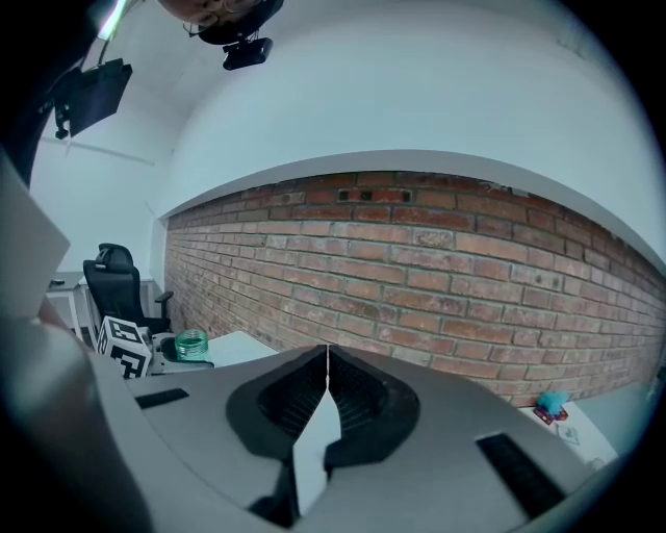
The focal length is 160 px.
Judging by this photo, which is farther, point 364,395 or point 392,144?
point 392,144

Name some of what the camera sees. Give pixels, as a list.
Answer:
- bottle (189,343)

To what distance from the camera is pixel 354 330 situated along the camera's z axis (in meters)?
0.474

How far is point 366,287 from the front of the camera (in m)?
0.459

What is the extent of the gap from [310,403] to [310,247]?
1.611 ft

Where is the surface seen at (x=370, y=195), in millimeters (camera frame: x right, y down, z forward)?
(131, -232, 450)

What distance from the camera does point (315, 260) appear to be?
531 mm

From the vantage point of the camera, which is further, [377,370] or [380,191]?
[380,191]

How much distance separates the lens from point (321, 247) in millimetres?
522

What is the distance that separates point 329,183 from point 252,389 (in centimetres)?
57.6

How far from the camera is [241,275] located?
69.8cm

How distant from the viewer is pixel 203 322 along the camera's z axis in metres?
0.910

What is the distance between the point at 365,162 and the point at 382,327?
0.464 m

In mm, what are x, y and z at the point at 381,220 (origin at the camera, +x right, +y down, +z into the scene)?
(156, -148, 439)

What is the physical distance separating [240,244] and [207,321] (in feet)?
2.074

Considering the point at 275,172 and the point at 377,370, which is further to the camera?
the point at 275,172

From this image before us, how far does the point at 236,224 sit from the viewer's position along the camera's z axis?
72.3 cm

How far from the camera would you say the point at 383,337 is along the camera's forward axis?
1.431 ft
